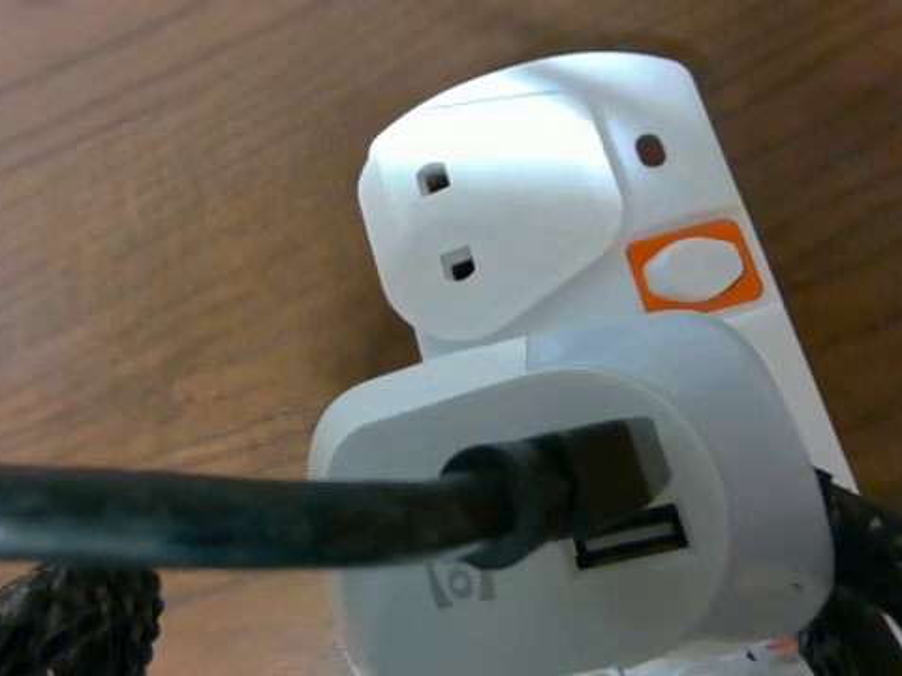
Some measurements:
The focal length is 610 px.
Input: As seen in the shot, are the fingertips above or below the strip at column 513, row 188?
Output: below
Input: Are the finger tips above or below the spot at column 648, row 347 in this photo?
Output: below
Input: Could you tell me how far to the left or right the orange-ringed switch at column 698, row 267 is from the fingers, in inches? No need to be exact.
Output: right 2 inches
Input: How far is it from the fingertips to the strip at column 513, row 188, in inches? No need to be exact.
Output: 3 inches
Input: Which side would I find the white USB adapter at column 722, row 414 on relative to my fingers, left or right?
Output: right
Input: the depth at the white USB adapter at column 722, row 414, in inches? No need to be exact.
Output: 3 inches
